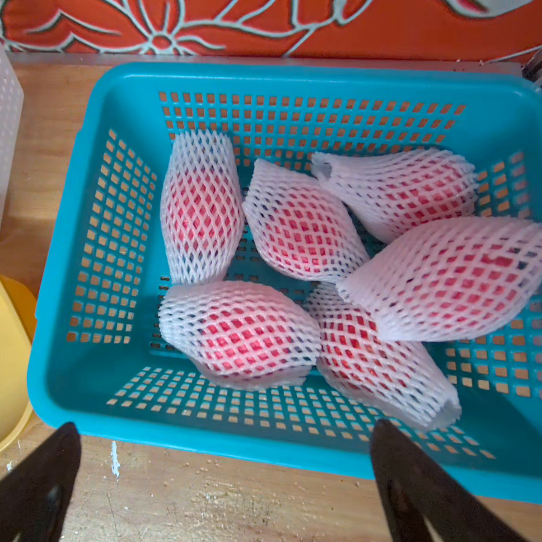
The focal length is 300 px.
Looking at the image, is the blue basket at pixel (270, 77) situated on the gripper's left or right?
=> Right.
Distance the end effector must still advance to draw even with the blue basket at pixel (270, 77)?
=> 21.3 cm.
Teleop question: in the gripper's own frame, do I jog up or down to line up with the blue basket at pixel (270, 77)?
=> Up.
